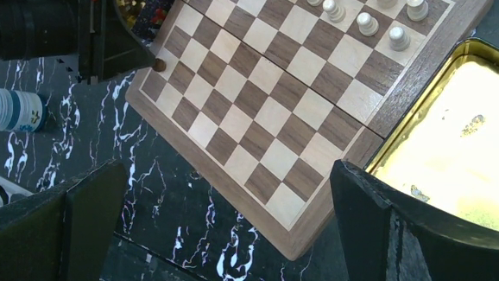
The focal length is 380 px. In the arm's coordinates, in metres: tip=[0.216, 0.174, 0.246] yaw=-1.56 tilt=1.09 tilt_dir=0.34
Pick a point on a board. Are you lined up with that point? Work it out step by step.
Board: at (281, 96)
Where the gripper would land if lowered straight down: (358, 167)
Offset right in the image ≈ -0.071 m
Offset up in the image ≈ 0.070 m
Image right, in the arm's axes = (cos(yaw), sin(yaw)) = (cos(-1.56), sin(-1.56)) = (0.011, -1.000)
Image up, in the arm's axes = (-sin(yaw), cos(yaw)) = (1.000, 0.011)
Move = offset right × image right + offset up × image up = -0.071 × (0.011, -1.000) + 0.070 × (1.000, 0.011) = (0.069, 0.072) m
Target = tip + move = (0.216, 0.174) + (0.069, 0.072) = (0.285, 0.246) m
Distance to move = √(0.069² + 0.072²) = 0.100 m
Lined up (within 0.02 m)? 0.100 ≥ 0.02, so no
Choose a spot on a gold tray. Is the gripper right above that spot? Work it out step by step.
Gold tray: at (495, 150)
Where the gripper would land if lowered straight down: (358, 167)
Offset right in the image ≈ 0.102 m
Offset up in the image ≈ 0.012 m
Image right, in the arm's axes = (cos(yaw), sin(yaw)) = (cos(-1.56), sin(-1.56)) = (0.011, -1.000)
Image up, in the arm's axes = (-sin(yaw), cos(yaw)) = (1.000, 0.011)
Move = offset right × image right + offset up × image up = 0.102 × (0.011, -1.000) + 0.012 × (1.000, 0.011) = (0.013, -0.102) m
Target = tip + move = (0.216, 0.174) + (0.013, -0.102) = (0.229, 0.072) m
Distance to move = √(0.013² + (-0.102)²) = 0.103 m
Lined up (within 0.02 m)? 0.103 ≥ 0.02, so no
